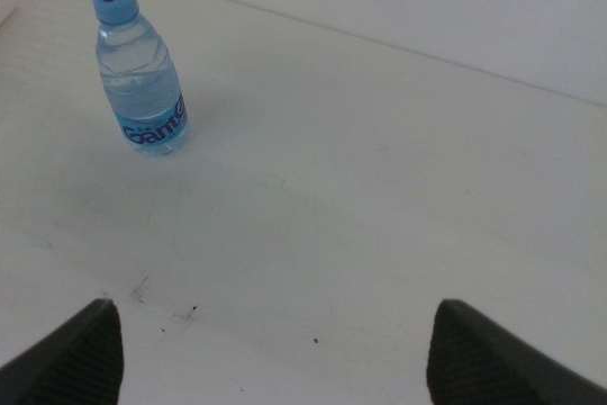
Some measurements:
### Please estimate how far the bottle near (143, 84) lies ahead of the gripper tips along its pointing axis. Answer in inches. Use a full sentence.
For the fingertips to be even with the bottle near (143, 84), the arm must advance 13.0 in.

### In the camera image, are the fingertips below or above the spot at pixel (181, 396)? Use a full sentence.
The fingertips appear above the spot at pixel (181, 396) in the camera image.

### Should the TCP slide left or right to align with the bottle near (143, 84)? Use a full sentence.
For alignment with the bottle near (143, 84), the direction of travel is left.

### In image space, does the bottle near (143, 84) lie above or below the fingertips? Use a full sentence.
The bottle near (143, 84) appears above the fingertips in the camera image.

